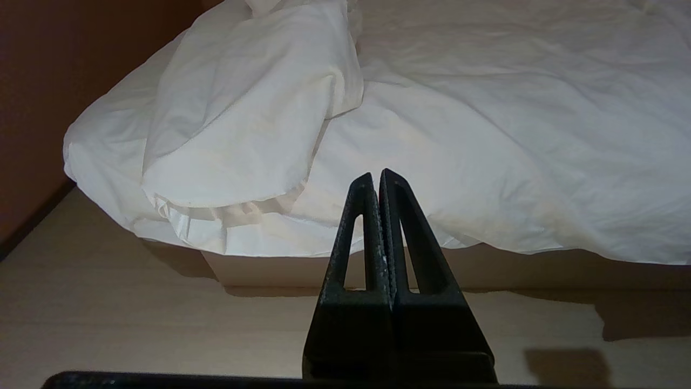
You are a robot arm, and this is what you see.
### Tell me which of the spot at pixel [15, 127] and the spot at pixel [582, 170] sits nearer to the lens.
The spot at pixel [582, 170] is nearer.

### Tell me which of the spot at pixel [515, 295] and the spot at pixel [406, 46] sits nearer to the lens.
The spot at pixel [406, 46] is nearer.

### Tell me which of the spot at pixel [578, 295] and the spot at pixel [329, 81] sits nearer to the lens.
The spot at pixel [329, 81] is nearer.

